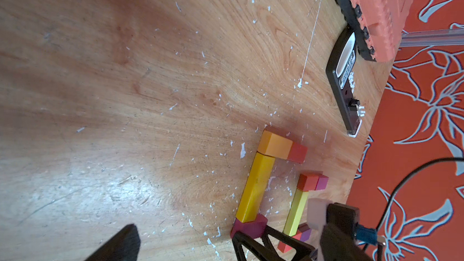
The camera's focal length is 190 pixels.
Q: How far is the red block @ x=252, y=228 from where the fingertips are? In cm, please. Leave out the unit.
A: 19.8
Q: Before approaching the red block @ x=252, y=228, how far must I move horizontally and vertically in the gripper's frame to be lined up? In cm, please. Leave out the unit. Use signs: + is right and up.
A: 3.5, -15.6
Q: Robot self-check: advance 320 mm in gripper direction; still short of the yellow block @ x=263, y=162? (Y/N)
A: N
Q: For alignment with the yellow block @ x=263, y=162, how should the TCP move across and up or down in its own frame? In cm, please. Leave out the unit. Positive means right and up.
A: 4.8, -6.7
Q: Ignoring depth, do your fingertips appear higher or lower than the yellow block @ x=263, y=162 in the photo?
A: lower
